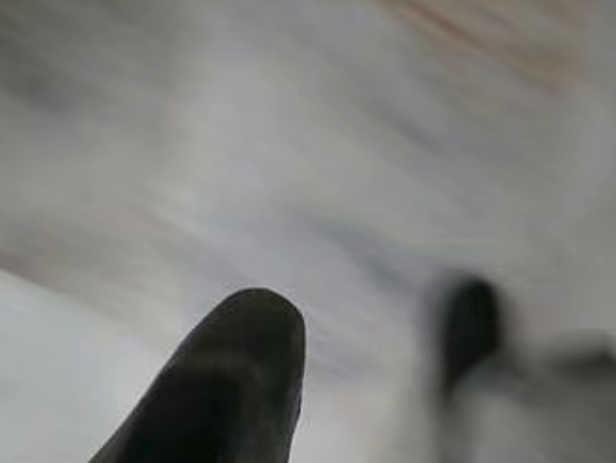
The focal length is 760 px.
(1) Range to the point at (292,2)? I need it in cm.
Solution: About 64.6 centimetres.
(2) So how far away from us is the point at (236,280) in this picture? I need it in cm.
Solution: About 64.6 centimetres.
(3) What's the z-distance of the point at (564,249) from the camera? I need it in cm.
Solution: About 61.6 centimetres.
